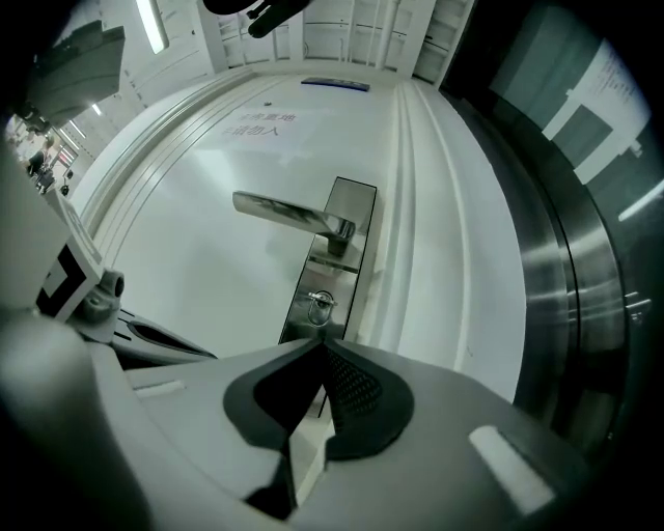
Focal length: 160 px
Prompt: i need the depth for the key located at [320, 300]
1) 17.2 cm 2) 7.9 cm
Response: 1

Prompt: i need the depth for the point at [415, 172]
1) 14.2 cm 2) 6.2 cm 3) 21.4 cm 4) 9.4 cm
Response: 3

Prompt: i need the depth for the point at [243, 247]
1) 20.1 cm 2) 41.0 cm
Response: 1

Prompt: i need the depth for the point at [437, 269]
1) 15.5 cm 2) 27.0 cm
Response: 1

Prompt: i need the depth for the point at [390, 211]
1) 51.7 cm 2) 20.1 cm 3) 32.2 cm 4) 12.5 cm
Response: 2

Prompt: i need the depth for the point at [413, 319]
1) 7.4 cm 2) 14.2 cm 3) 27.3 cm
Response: 2

